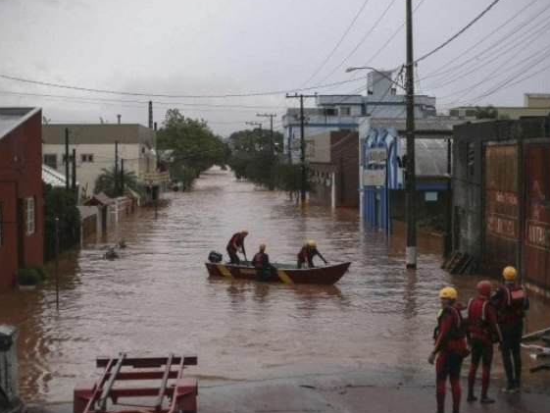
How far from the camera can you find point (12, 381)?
36.7 feet

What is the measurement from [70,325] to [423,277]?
1299 centimetres

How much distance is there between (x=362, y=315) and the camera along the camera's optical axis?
2084 cm

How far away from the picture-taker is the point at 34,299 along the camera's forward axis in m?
23.2

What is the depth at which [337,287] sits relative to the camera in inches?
1008

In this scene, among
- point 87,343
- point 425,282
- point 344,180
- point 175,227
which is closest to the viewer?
point 87,343

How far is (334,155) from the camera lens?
6867 centimetres

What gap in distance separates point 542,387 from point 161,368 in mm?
5839

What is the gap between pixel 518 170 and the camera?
77.5ft

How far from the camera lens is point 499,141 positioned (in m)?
25.3

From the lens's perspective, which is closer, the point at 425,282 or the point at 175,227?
the point at 425,282

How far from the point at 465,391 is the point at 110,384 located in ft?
18.4

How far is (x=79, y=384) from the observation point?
10.4m

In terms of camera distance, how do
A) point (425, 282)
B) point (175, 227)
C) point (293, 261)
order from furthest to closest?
point (175, 227), point (293, 261), point (425, 282)

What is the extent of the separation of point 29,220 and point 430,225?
76.1 feet

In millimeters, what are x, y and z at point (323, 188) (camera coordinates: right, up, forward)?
(4188, 1538, 73608)

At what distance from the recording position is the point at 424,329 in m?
18.9

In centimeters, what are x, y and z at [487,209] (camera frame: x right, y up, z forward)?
(675, -9, 2677)

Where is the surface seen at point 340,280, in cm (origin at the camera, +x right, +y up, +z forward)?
(213, -239, 2741)

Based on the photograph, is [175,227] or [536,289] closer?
[536,289]

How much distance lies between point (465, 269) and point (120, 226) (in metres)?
26.3

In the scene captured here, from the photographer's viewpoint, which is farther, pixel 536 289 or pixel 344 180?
pixel 344 180

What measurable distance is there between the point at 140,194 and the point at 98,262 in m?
35.9
